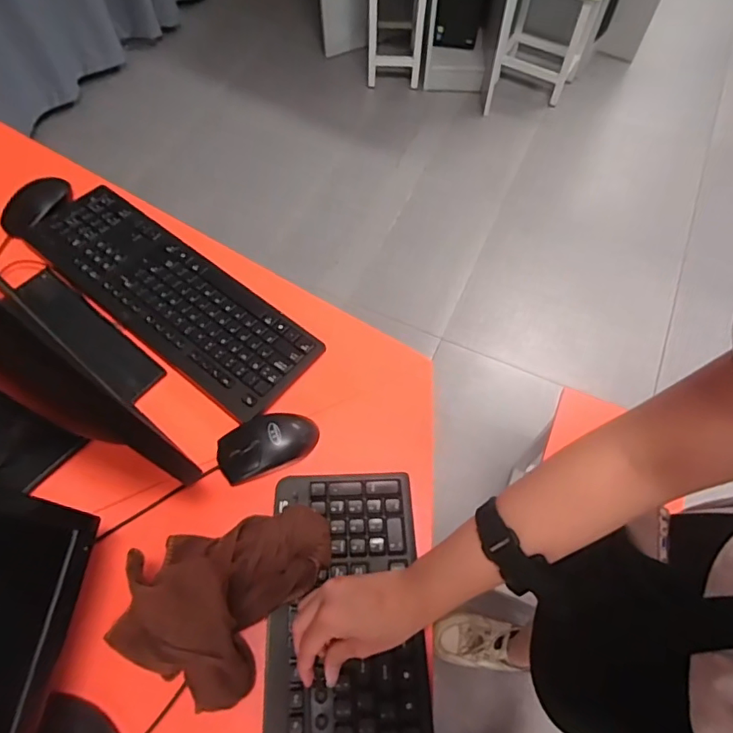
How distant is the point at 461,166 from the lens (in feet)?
6.685

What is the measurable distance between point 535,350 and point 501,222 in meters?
0.548

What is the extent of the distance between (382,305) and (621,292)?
83.3cm

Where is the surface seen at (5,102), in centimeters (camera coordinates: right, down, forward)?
(-145.5, -106.7, 209.5)

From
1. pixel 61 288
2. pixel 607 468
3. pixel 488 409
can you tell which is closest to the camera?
pixel 607 468

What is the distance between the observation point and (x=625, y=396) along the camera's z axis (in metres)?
1.530

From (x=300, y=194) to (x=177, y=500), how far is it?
152.9 centimetres

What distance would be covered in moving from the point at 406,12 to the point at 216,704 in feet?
8.450

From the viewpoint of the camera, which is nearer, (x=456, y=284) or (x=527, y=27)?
(x=456, y=284)

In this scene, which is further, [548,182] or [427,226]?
[548,182]

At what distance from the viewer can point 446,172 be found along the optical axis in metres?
2.006

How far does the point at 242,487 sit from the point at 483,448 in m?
0.992

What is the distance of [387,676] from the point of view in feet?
1.528

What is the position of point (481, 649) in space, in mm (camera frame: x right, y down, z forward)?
(247, 605, 1111)

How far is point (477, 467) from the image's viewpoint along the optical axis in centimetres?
141.7

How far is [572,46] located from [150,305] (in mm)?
2325

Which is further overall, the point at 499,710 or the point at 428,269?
the point at 428,269

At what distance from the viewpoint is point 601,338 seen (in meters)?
1.645

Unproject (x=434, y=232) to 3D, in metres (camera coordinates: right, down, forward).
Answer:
(0.239, -0.475, 1.836)

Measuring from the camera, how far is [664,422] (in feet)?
0.992

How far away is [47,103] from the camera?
2250 mm

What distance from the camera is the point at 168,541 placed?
51.9 cm

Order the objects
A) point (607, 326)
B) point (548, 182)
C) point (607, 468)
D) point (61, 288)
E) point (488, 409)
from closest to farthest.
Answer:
point (607, 468) → point (61, 288) → point (488, 409) → point (607, 326) → point (548, 182)
